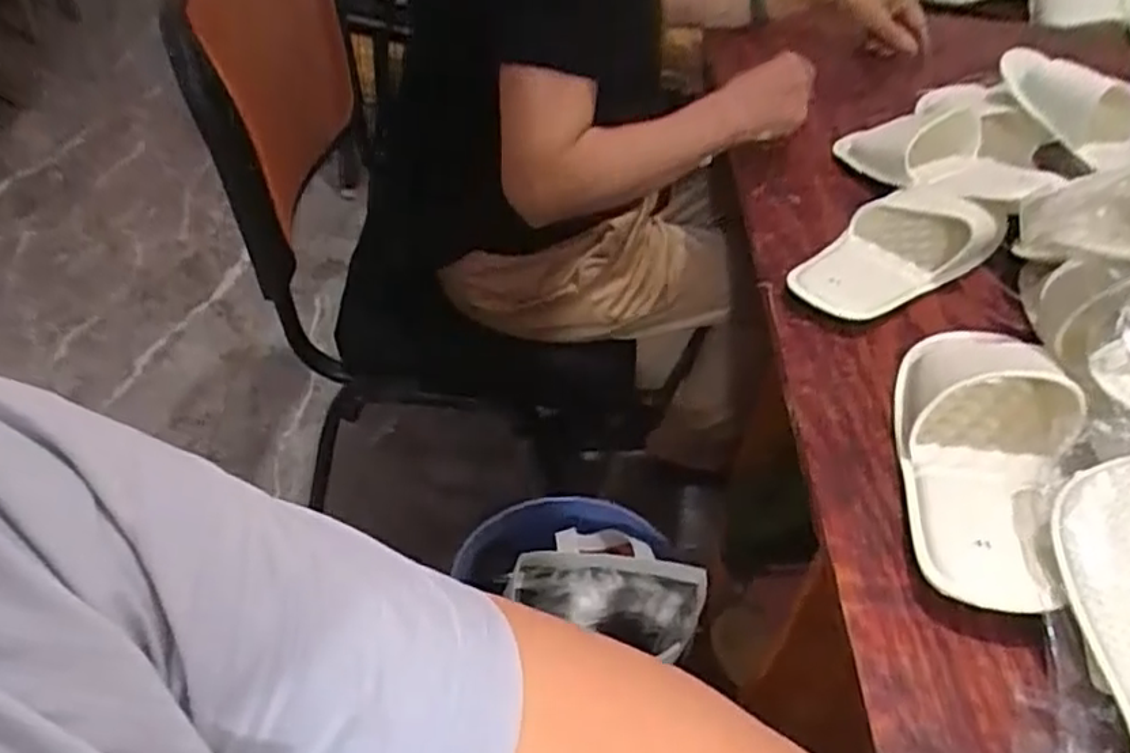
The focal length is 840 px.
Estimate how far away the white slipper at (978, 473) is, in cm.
54.6
